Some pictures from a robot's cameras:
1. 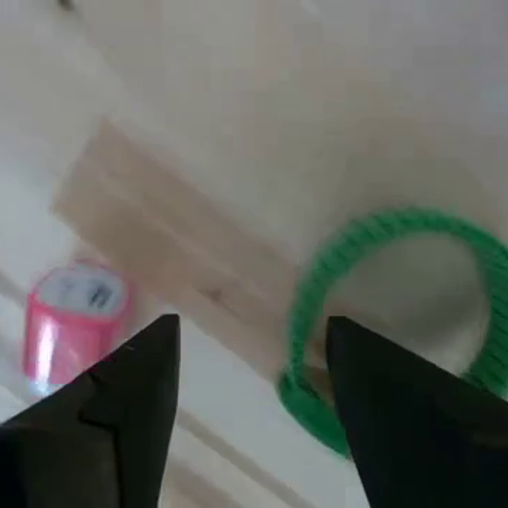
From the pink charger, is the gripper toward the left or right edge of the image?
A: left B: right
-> B
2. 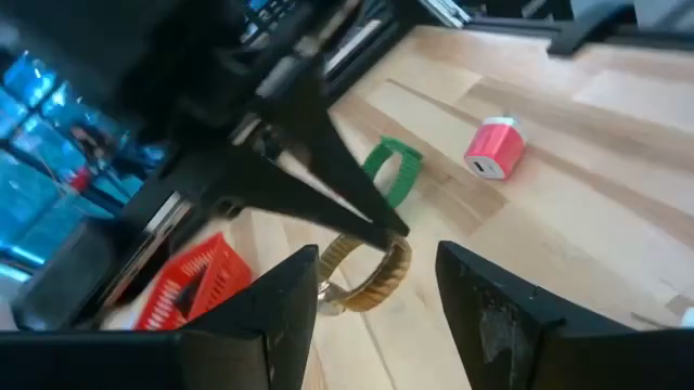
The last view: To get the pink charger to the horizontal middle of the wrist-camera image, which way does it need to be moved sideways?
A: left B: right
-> A
